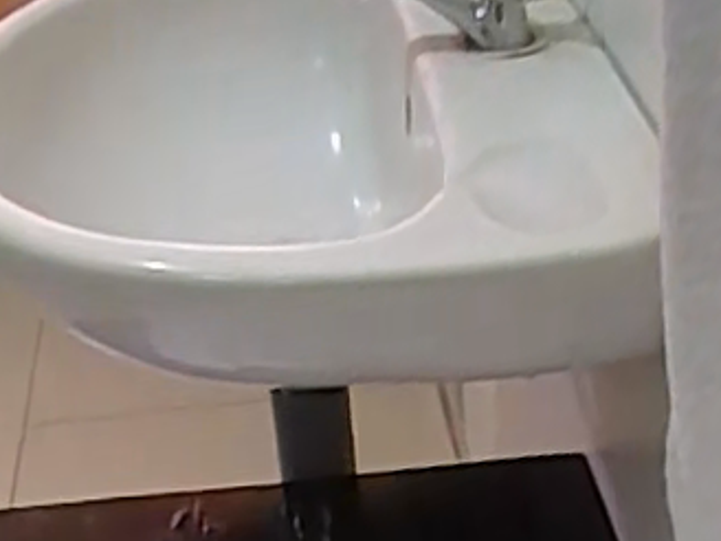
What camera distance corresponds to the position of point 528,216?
682mm

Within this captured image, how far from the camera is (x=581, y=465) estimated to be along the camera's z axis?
0.987 m

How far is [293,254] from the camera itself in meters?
0.638

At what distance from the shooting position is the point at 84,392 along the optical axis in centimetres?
179.8

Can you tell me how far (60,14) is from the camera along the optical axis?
89.6 cm

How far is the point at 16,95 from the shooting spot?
89.4 centimetres

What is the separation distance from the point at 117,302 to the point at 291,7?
1.042 ft

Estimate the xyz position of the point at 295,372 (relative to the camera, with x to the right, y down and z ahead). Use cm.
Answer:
(-3.5, 5.4, 70.0)

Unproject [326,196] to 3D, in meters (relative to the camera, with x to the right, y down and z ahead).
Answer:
(-0.024, -0.051, 0.921)

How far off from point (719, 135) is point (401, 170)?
1.528 feet

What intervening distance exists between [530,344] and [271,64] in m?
0.311

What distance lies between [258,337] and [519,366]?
0.146 m

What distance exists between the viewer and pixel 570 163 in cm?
70.0

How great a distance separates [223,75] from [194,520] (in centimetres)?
31.6

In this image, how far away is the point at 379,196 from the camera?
0.928 metres

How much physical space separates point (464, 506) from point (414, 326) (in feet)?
1.267

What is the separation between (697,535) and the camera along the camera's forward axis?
0.540m

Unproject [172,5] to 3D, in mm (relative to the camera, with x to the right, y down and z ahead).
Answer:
(-130, -182, 910)
